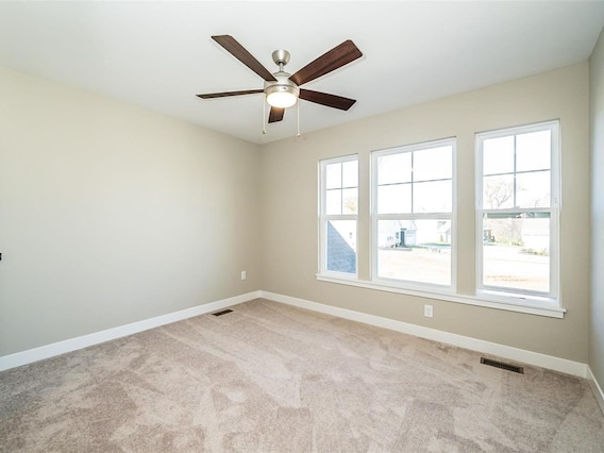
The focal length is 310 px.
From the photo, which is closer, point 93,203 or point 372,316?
point 93,203

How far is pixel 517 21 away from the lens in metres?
2.12

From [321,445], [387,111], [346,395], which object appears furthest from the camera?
[387,111]

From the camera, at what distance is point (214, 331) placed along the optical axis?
11.4 feet

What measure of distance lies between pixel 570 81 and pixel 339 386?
10.2ft

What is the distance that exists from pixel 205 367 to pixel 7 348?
1688mm

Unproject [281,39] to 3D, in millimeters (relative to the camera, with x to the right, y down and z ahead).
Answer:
(-154, -1380, 2303)

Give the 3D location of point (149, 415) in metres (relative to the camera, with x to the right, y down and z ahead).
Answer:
(-1.02, 1.26, 2.08)

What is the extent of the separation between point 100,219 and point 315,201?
2.54 metres

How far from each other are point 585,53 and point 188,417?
3.95m

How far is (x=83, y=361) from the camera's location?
2767 mm

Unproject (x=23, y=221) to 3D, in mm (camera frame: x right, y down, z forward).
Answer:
(-2450, -43, 2728)

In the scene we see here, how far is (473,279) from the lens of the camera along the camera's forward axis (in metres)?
3.08

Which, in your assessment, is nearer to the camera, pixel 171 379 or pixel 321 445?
pixel 321 445

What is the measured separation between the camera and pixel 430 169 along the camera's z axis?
3.42 meters

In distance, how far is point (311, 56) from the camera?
8.22 ft

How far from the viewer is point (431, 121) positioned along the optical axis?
3.31 meters

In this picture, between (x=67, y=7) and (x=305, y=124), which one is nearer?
(x=67, y=7)

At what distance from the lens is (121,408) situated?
2.13m

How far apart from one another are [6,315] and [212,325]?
1.82m

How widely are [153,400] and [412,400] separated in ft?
6.07

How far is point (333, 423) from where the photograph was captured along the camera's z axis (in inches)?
79.0

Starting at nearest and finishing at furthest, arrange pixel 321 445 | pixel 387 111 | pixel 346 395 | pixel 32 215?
pixel 321 445
pixel 346 395
pixel 32 215
pixel 387 111
